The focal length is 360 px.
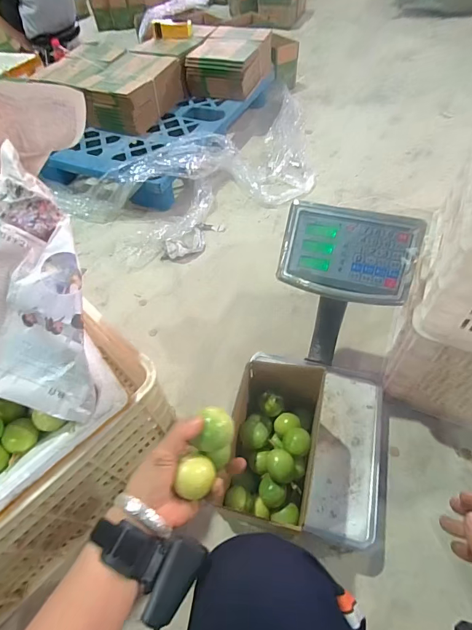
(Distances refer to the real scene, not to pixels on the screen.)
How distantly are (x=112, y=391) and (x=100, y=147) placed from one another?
1.159 metres

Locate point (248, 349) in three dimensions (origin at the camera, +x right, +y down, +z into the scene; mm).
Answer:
(33, 90, 943)

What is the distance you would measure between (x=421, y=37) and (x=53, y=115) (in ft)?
7.488

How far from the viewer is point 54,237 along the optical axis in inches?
19.07

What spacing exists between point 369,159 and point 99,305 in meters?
1.140

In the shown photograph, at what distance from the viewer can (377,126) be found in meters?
1.512

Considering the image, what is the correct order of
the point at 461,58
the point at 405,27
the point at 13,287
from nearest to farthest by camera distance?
the point at 13,287 < the point at 461,58 < the point at 405,27

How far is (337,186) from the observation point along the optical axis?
131.3cm

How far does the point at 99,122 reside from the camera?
4.688ft

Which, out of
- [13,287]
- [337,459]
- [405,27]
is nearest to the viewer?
[13,287]

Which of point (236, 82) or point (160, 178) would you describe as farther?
point (236, 82)

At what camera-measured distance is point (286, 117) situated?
1.566 metres

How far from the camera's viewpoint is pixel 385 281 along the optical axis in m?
0.635

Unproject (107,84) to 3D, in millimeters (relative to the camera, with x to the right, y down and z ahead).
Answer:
(-464, -833, 1293)

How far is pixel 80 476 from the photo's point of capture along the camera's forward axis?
22.19 inches

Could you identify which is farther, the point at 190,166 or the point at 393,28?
the point at 393,28

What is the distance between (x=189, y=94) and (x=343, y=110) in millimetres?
683

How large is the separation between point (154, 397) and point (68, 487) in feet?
0.608

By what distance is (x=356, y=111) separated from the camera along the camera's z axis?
1585 mm

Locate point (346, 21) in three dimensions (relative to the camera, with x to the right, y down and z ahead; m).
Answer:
(0.654, -1.727, 2.106)

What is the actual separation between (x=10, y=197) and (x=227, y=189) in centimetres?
97.1

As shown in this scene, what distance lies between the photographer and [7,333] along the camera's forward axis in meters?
0.477

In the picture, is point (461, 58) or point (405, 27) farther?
point (405, 27)
